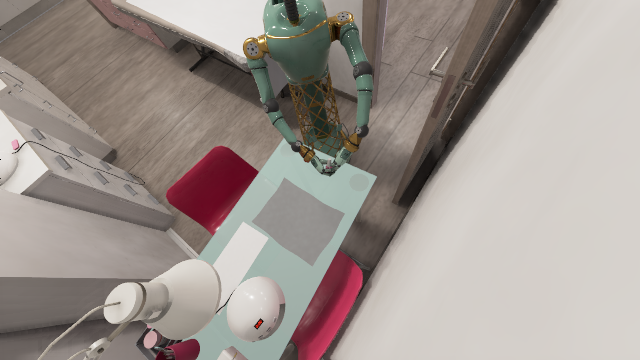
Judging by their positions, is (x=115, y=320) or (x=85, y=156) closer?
(x=115, y=320)

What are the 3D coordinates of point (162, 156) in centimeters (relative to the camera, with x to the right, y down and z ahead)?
(-153.8, -22.9, 221.2)

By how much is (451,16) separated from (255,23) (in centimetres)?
212.1

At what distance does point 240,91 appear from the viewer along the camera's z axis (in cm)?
241.7

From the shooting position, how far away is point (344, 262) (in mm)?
1123

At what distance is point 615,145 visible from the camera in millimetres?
73

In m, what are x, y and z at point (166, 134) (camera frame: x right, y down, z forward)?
(-1.575, -0.467, 2.325)

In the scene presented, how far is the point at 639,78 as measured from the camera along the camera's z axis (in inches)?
3.18

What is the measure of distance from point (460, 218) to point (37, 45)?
602.2 centimetres

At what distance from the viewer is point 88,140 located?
6.700ft

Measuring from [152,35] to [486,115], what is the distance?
11.770 ft

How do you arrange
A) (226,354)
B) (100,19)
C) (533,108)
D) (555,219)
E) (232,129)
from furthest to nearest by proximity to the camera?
(100,19), (232,129), (226,354), (533,108), (555,219)

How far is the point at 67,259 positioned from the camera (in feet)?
2.957

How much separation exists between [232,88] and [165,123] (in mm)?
792

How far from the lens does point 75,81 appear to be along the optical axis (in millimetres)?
2971

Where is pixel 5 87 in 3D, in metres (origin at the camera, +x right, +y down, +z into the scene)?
(-2.142, -0.630, 1.543)

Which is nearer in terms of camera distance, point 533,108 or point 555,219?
point 555,219

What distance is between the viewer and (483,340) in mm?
80

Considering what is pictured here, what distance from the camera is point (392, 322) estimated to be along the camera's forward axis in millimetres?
218

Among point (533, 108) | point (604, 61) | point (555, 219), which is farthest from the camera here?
point (533, 108)

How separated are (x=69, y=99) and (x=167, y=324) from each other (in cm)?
391.7

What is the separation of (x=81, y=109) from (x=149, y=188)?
1.705 meters
